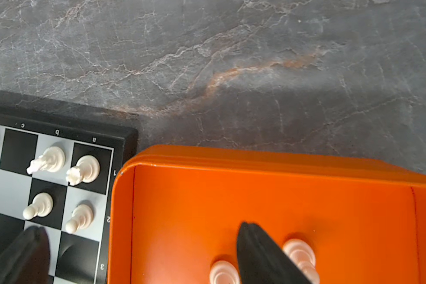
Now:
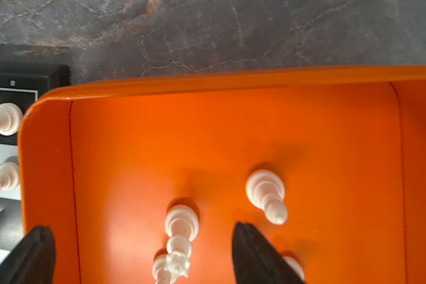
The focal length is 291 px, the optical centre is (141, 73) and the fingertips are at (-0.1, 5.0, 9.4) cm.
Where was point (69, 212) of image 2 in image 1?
[127, 256]
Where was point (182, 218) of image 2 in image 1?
[225, 272]
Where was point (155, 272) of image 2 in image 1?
out of view
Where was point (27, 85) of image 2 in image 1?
[106, 142]
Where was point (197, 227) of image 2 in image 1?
[238, 281]
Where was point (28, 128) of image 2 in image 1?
[118, 183]
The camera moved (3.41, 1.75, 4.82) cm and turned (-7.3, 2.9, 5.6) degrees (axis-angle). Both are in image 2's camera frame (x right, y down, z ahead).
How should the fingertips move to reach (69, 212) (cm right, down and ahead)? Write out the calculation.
In image 1: (127, 256)
Lens distortion: small
Corrected for the turn = (127, 256) rotated by (7.3, -2.9, -5.6) degrees = (129, 209)
Parallax in x = 129 - 69 = 60 px
Pixels from centre = 129 - 141 = -12 px
Depth = (focal length · move right - pixels from centre · move ahead) / parallax = (291 · 3.41 - (-12) · 4.82) / 60 = (992.31 - (-57.84)) / 60 = 1050.15 / 60 = 17.5 cm
Right of the camera ≈ -4.3 cm
Down from the camera ≈ 7.9 cm
Offset = (right, down, depth) - fingertips = (-4.3, 7.9, 17.5) - (-0.1, 5.0, 9.4) = (-4.2, 2.9, 8.1) cm
Would closing now pinch that exact spot? no
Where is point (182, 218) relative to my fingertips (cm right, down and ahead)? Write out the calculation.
In image 1: (225, 272)
Lens distortion: small
Corrected for the turn = (225, 272) rotated by (7.3, -2.9, -5.6) degrees = (220, 212)
Parallax in x = 220 - 182 = 38 px
Pixels from centre = 220 - 141 = 79 px
Depth = (focal length · move right - pixels from centre · move ahead) / parallax = (291 · 3.41 - 79 · 4.82) / 38 = (992.31 - 380.78) / 38 = 611.53 / 38 = 16.1 cm
Right of the camera ≈ 2.3 cm
Down from the camera ≈ 7.5 cm
Offset = (right, down, depth) - fingertips = (2.3, 7.5, 16.1) - (-0.1, 5.0, 9.4) = (2.4, 2.5, 6.7) cm
Would closing now pinch that exact spot? no
